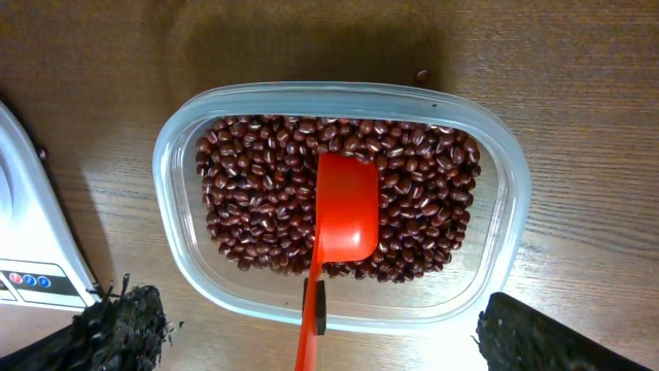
The side offset from the fingertips to the scale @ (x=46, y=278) works out to 0.23 meters to the left.
Before approaching the scoop, the arm must first move 0.01 meters to the right and 0.01 meters up.
Measured along the approach axis, the fingertips are short of the scale by 0.14 meters.
The approach-axis offset between the TCP and the scoop is 0.07 meters.
